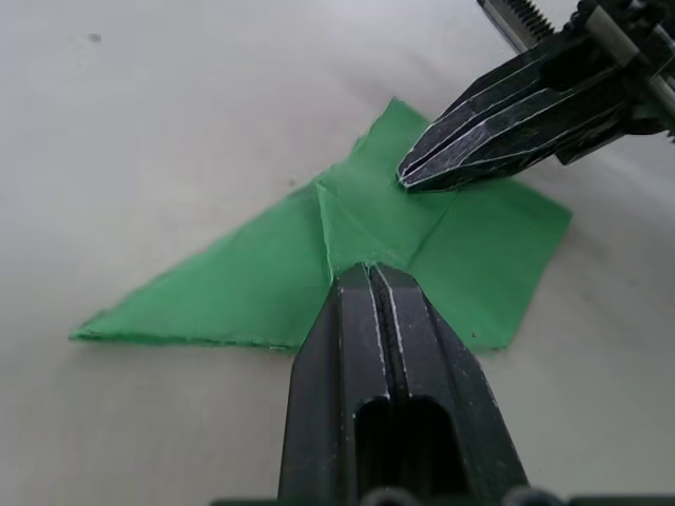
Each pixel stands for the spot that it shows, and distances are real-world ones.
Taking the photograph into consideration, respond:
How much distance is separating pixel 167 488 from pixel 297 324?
44 millimetres

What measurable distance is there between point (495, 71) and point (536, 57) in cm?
1.3

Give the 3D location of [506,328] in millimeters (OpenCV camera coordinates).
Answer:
(49, 22, 120)

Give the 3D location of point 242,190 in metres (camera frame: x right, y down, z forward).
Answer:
(-0.030, -0.020, 0.132)

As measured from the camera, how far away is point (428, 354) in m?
0.062

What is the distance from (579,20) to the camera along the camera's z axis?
0.125m

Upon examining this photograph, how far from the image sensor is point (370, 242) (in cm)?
12.0

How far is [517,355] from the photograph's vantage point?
0.122m

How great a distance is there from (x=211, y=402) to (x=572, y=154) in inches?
5.32

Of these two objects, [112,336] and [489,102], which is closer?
[112,336]

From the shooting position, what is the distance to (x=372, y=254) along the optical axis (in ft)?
0.384

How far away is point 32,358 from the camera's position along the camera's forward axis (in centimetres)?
9.1

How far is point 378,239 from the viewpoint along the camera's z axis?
4.81 inches

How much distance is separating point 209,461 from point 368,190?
0.287ft

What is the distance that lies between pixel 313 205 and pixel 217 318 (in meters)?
0.044

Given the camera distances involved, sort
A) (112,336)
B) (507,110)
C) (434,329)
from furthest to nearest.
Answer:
(507,110) > (112,336) > (434,329)

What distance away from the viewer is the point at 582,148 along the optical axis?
137 mm

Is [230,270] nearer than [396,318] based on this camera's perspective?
No

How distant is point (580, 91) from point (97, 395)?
152 millimetres

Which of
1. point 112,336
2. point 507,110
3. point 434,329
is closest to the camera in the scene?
point 434,329

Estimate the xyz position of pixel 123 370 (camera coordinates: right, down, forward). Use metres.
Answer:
(-0.049, 0.027, 0.093)

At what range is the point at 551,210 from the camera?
0.507ft
